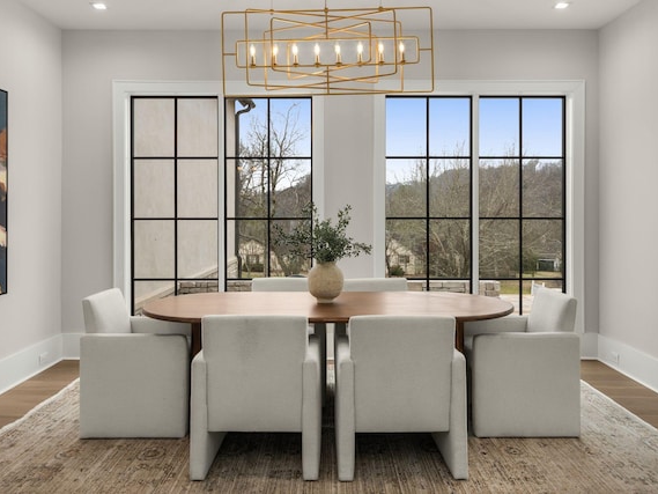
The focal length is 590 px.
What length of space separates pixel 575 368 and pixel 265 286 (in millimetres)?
2123

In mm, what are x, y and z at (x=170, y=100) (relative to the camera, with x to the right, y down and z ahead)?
(-1395, -1293, 5228)

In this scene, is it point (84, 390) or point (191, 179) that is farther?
point (191, 179)

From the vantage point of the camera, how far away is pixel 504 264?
17.1 ft

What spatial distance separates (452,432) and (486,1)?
10.8ft

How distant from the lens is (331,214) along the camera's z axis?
16.9 feet

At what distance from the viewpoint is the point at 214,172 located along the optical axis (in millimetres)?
5247

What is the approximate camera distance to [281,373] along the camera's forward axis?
8.74ft

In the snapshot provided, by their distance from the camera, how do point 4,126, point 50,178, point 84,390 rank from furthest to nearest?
point 50,178, point 4,126, point 84,390

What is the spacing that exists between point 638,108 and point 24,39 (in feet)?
15.2

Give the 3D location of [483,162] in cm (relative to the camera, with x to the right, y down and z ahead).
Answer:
(136, -74, 519)

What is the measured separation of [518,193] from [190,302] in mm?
3100

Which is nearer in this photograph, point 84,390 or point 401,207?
point 84,390

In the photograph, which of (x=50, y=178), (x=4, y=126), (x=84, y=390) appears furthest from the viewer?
(x=50, y=178)

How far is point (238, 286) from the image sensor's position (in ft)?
17.2

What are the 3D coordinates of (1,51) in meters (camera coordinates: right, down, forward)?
(-2.29, -1.37, 4.16)

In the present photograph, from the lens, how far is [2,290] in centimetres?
412

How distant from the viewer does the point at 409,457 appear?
2.91m

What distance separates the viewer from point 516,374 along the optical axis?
309 centimetres

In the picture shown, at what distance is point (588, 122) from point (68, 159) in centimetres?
447

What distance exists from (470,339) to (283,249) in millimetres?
2206

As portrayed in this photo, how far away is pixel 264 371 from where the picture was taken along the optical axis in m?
2.66

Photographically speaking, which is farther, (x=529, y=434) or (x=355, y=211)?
(x=355, y=211)
